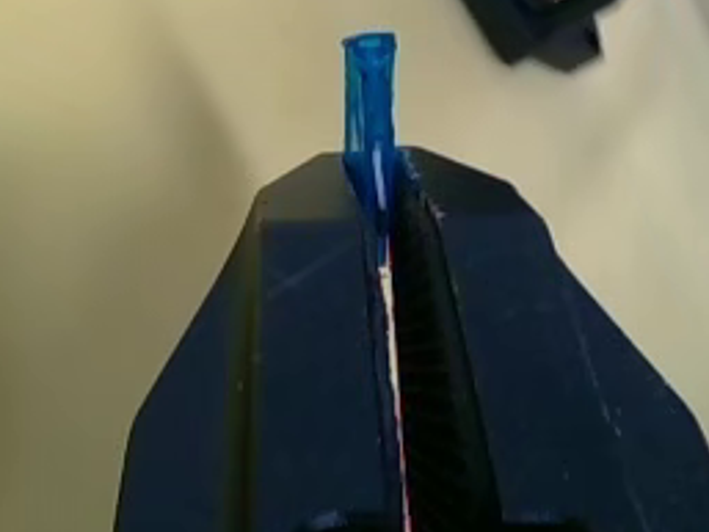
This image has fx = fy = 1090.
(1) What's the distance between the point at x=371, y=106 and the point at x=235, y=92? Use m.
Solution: 0.035 metres
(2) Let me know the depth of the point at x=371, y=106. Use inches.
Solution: 4.3 inches
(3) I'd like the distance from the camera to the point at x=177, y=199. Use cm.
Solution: 12.5 centimetres
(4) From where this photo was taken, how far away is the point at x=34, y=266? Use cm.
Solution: 10.6 centimetres
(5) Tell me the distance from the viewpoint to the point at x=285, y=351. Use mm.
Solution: 69 millimetres
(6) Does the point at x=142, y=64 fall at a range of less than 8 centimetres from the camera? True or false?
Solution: false
